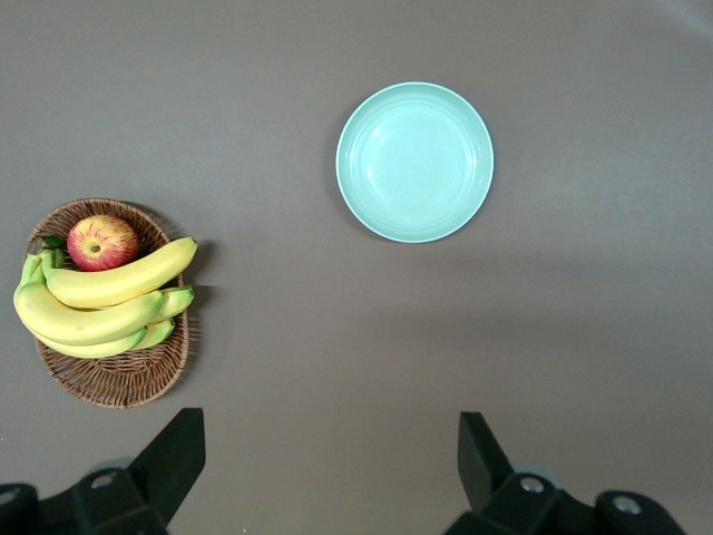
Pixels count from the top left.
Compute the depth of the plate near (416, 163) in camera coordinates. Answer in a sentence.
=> Looking through the camera, the plate near (416, 163) is about 0.561 m away.
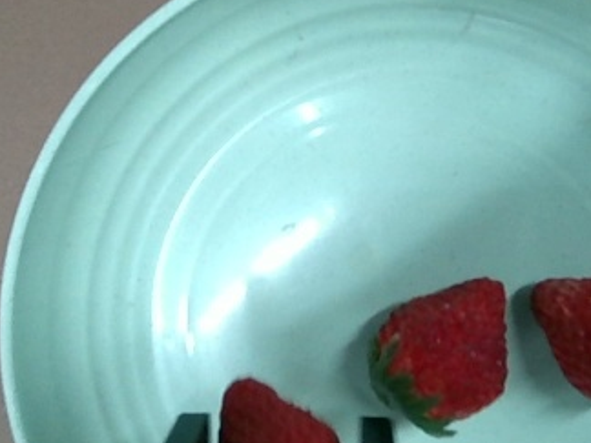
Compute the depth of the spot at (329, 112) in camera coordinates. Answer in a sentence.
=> Looking through the camera, the spot at (329, 112) is about 0.179 m away.
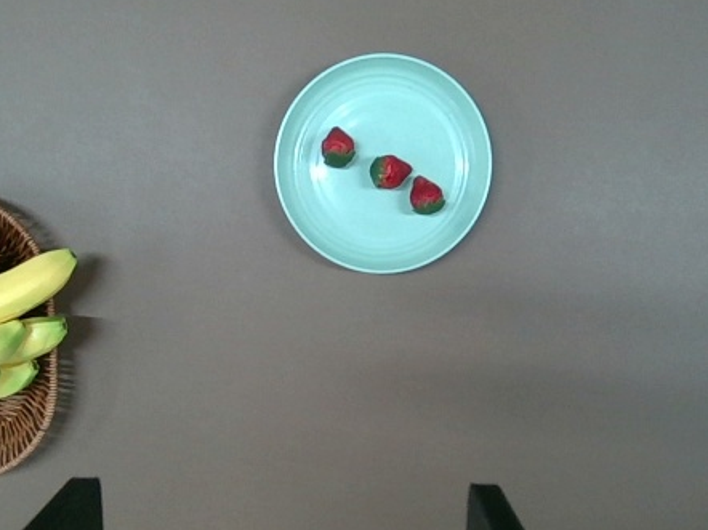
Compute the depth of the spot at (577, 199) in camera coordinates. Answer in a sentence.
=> Looking through the camera, the spot at (577, 199) is about 0.606 m away.
